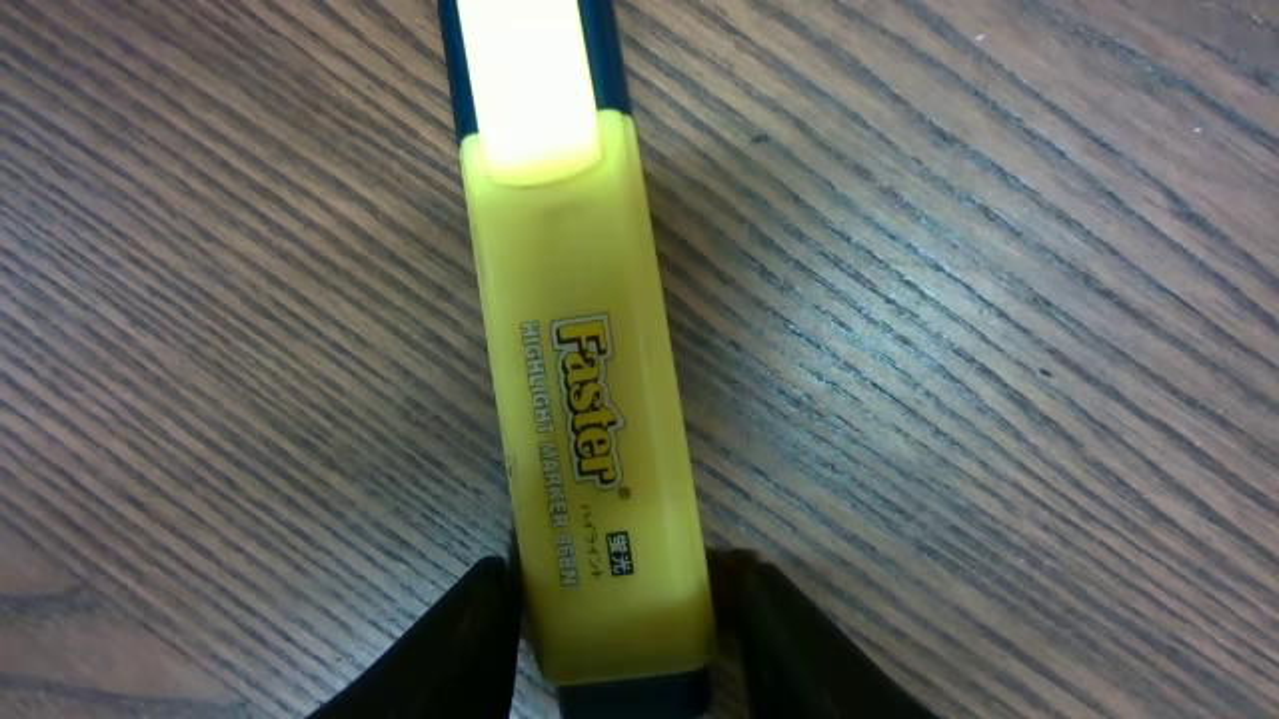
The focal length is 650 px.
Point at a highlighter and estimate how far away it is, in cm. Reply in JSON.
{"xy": [552, 172], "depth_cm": 8.1}
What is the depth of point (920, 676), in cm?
9.6
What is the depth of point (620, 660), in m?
0.08
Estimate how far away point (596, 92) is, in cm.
8.1
